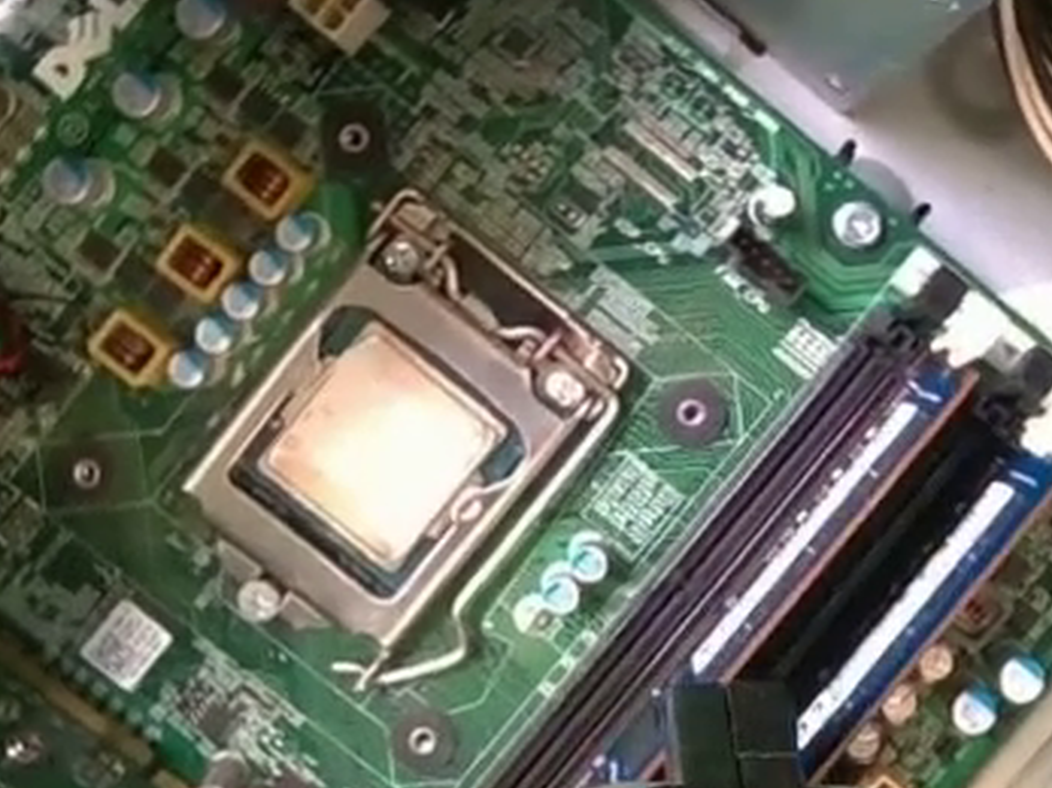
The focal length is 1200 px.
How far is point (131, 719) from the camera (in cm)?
21.1
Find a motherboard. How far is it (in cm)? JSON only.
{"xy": [301, 365], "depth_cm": 20.4}
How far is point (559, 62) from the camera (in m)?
0.206
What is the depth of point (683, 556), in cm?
20.4
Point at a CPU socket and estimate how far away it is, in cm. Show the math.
Pixel: (441, 401)
Edge pixels: (292, 593), (527, 280)
Size in the image = √((527 - 292)² + (593 - 280)²) = 391 px
Physical size ≈ 6.7 cm
Distance = focal length × physical size / size in the image = 1200 × 6.7 / 391 = 20.6 cm
